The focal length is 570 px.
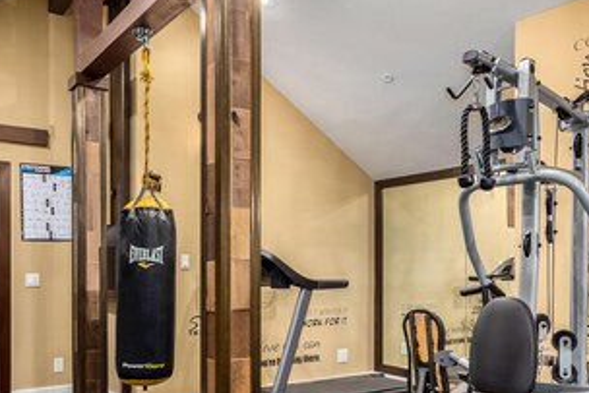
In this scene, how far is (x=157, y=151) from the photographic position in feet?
15.8

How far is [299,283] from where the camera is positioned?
4035 mm

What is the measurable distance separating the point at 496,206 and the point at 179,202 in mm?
2949

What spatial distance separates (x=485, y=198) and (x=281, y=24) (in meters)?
2.48

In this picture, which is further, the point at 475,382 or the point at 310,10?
the point at 310,10

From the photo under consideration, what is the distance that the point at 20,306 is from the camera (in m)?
4.78

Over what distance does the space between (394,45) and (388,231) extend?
2.30 metres

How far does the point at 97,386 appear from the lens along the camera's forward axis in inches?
162

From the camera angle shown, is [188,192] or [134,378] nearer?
[134,378]

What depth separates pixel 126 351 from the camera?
2.87 metres

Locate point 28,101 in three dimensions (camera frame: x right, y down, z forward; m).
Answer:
(-2.40, -0.84, 5.07)

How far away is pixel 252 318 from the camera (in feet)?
8.32

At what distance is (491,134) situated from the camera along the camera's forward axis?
8.96 ft

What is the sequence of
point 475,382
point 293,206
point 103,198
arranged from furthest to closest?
point 293,206 → point 103,198 → point 475,382

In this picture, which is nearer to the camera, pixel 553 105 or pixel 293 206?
pixel 553 105

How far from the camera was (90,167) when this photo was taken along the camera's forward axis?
4357 millimetres

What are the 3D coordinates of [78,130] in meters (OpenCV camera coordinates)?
(-1.69, -0.50, 4.40)

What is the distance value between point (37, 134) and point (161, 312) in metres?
2.87

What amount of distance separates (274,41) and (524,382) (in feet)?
12.6

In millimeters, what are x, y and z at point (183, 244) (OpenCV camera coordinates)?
(-979, 433, 4876)

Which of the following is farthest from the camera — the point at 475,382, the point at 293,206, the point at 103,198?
the point at 293,206

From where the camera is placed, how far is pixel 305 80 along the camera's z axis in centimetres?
555

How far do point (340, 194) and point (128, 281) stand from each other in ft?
11.6
